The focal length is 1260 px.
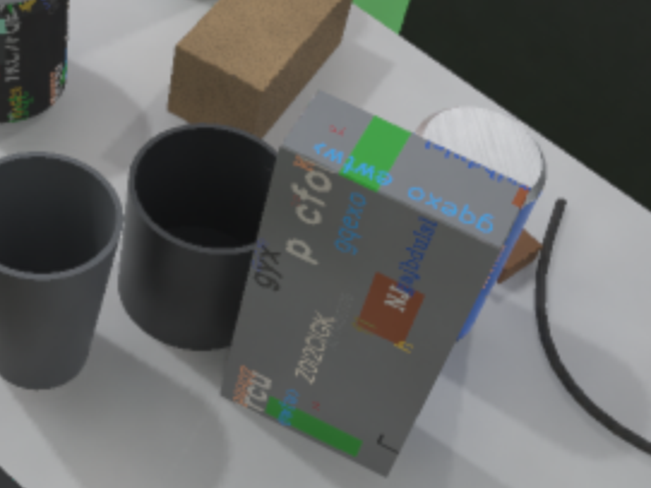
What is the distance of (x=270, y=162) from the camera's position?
63.5 centimetres

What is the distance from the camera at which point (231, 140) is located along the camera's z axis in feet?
2.094

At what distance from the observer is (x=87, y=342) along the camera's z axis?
1.974 ft

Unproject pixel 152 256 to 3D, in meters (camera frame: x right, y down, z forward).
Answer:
(-0.082, 0.006, 0.599)

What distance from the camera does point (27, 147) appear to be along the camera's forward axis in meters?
0.708

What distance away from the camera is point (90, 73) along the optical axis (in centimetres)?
75.3

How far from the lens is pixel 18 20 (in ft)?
2.147

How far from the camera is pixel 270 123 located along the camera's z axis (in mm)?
746

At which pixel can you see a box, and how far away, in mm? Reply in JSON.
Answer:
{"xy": [260, 42], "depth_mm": 721}

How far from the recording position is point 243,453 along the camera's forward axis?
2.012 feet
